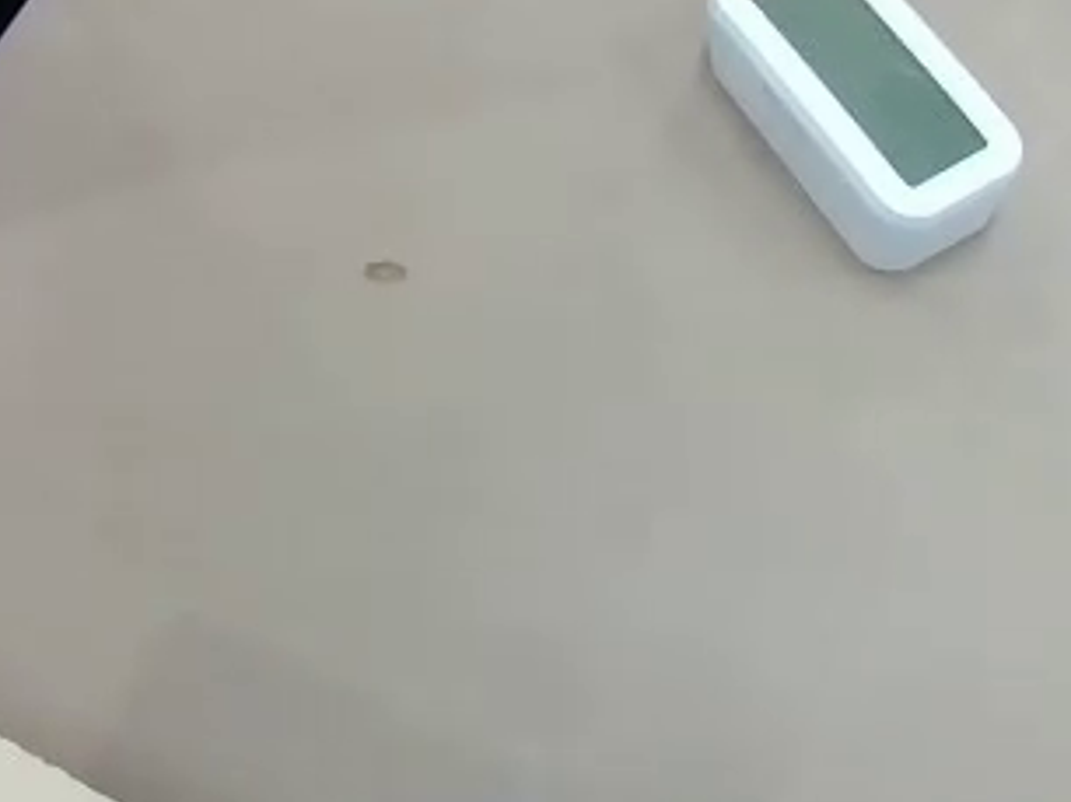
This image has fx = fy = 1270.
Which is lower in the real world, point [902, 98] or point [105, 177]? Point [105, 177] is lower.
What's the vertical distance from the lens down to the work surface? The camera is at 44.9cm.
